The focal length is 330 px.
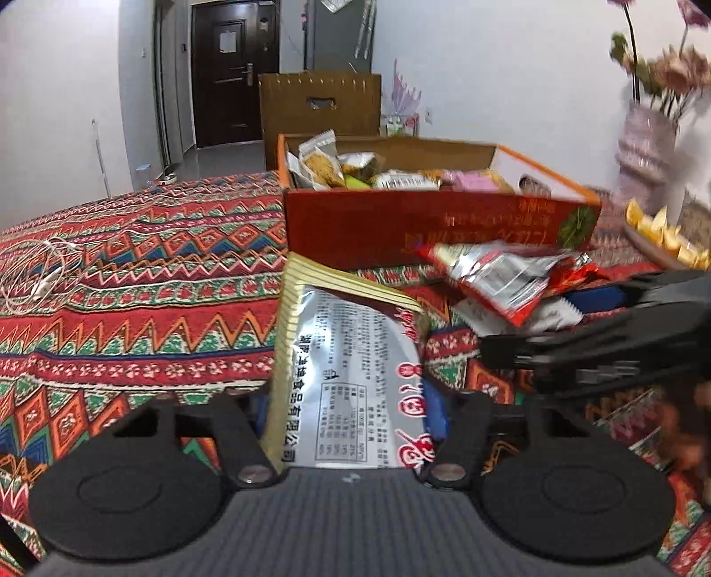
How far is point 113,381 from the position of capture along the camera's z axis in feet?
0.51

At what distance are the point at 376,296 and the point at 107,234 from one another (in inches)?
13.09

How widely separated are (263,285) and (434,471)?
201 millimetres

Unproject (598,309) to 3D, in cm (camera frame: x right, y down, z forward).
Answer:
(17.7, 1.0, 19.2)

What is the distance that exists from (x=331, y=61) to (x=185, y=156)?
232.5 cm

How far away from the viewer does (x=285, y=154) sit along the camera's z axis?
0.981ft

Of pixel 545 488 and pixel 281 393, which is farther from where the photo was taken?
pixel 281 393

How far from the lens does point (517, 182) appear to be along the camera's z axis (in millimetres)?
401

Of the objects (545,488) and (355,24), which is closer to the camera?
(545,488)

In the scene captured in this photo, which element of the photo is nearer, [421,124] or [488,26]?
[488,26]

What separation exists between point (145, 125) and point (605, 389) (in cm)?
317.6

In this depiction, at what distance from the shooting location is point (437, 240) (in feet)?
0.83

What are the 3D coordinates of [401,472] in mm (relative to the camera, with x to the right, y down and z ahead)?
(10, 36, 60)

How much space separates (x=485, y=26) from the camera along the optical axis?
0.93m

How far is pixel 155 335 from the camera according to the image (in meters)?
0.19

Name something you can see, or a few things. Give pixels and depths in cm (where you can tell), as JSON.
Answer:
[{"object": "red packet", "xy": [507, 275], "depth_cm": 18.1}, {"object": "white cable", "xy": [35, 275]}]

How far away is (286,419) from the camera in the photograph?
117mm

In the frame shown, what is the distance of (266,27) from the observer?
307.4cm
